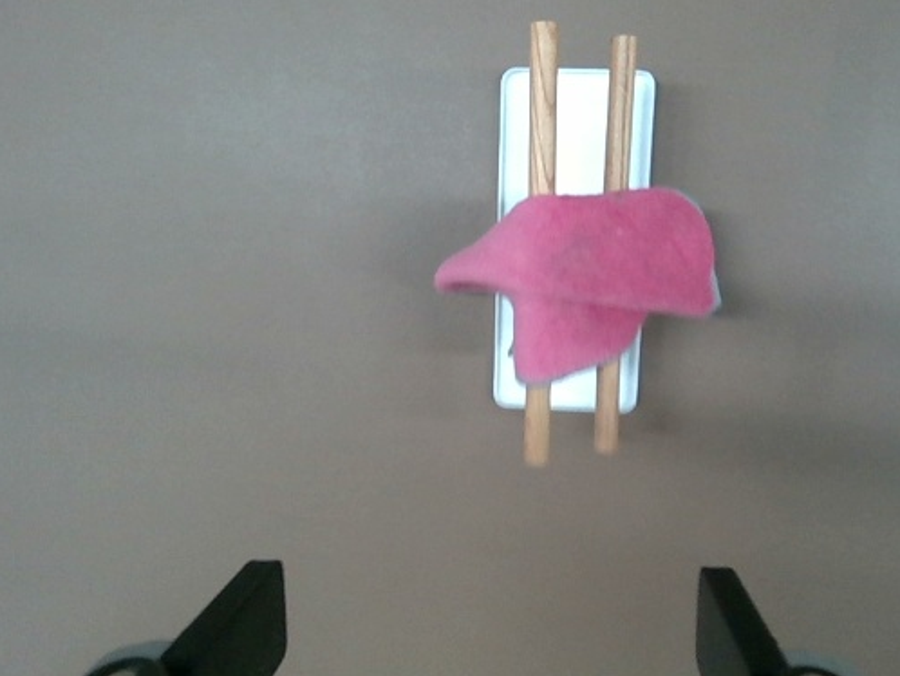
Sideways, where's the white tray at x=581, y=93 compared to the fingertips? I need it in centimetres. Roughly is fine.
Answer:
Right by 4 cm.
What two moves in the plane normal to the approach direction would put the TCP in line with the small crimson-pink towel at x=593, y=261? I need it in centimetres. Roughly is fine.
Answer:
Right by 4 cm; up by 9 cm.
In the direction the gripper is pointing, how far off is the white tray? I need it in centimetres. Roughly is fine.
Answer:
33 cm.
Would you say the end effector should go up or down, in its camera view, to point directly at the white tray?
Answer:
Up.
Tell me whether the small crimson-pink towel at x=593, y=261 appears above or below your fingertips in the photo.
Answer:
Above.
